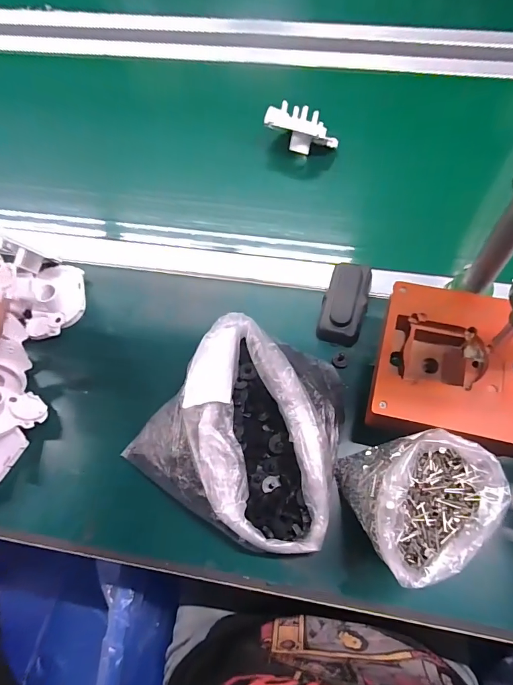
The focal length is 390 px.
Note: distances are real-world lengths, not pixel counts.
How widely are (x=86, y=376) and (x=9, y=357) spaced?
0.080m

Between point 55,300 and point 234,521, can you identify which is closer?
point 234,521

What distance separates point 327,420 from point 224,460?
10.9 centimetres

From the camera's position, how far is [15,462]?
433mm

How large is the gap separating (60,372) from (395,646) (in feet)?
1.558

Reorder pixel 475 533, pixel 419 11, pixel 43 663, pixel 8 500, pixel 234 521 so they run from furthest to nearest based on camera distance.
1. pixel 419 11
2. pixel 43 663
3. pixel 8 500
4. pixel 234 521
5. pixel 475 533

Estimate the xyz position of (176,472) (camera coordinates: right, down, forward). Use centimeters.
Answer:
(-8.0, 13.2, 38.1)

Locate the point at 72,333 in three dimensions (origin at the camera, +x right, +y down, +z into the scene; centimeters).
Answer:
(-22.7, -0.6, 50.7)

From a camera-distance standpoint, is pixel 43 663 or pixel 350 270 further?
pixel 43 663

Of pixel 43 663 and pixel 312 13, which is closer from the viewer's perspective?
pixel 43 663

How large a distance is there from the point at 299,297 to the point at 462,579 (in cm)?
39.1

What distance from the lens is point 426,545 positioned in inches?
11.24

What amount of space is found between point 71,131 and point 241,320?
1.102 meters

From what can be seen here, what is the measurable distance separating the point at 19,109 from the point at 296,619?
4.631 ft

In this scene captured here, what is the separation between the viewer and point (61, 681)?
0.682 meters

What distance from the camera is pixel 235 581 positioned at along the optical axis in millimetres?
353

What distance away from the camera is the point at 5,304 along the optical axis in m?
0.461

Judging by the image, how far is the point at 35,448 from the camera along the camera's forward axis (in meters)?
0.440

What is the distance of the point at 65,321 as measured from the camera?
0.508 meters

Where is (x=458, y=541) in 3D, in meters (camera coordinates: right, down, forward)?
(0.159, 0.157, 0.278)

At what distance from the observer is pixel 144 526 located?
386mm

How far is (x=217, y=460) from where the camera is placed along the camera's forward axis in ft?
1.207

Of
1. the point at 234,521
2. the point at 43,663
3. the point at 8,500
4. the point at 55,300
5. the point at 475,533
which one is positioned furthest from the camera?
the point at 43,663
